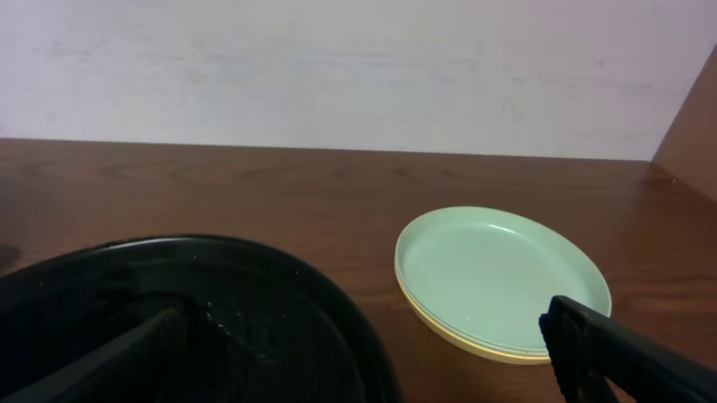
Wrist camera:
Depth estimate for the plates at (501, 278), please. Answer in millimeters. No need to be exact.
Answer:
354
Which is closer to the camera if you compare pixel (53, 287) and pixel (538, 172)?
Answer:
pixel (53, 287)
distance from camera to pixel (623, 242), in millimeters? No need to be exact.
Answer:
434
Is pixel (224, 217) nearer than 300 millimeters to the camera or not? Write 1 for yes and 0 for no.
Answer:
0
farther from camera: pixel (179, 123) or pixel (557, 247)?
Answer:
pixel (179, 123)
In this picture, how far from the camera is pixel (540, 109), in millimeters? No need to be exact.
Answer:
585
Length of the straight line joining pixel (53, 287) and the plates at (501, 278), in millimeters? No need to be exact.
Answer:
402
